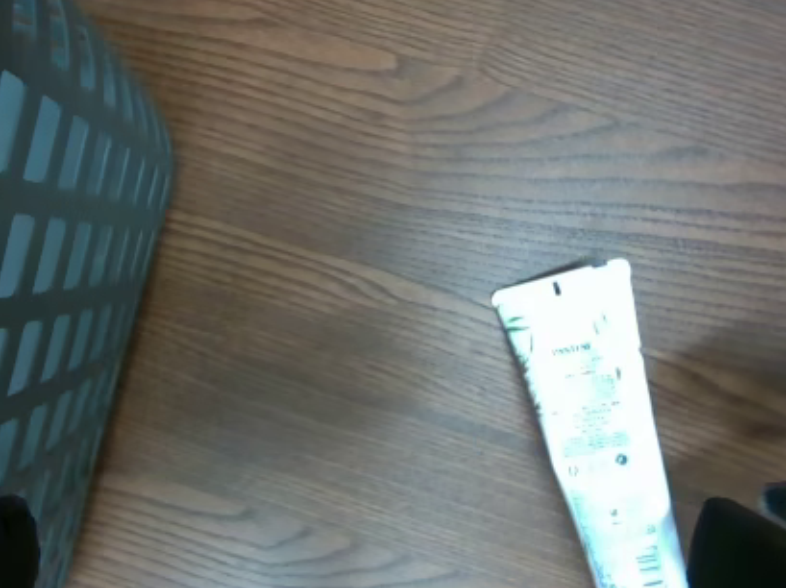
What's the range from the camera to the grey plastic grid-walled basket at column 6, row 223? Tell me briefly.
Close to 7.0 inches.
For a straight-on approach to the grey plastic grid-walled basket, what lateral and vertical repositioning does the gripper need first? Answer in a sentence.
Move the gripper 3.9 inches to the left and 0.7 inches up.
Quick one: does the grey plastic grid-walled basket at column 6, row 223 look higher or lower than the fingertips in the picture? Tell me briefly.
In the picture, the grey plastic grid-walled basket at column 6, row 223 appears higher than the fingertips.
